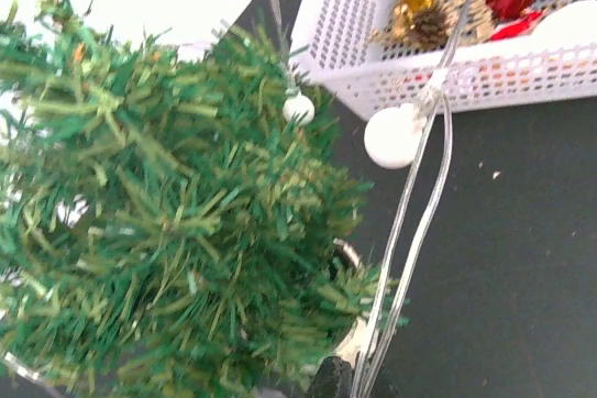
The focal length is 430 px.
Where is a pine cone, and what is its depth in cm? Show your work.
Position in the image: (429, 34)
Endpoints: (409, 38), (448, 21)
Size in the image = √((448 − 409)² + (38 − 21)²) = 43 px
Physical size ≈ 4.4 cm
Distance = focal length × physical size ÷ size in the image = 430 × 4.4 ÷ 43 = 44.0 cm
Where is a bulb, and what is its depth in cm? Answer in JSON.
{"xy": [299, 107], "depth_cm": 19.7}
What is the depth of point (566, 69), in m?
0.340
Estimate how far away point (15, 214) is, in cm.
15.4
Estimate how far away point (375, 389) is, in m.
0.074
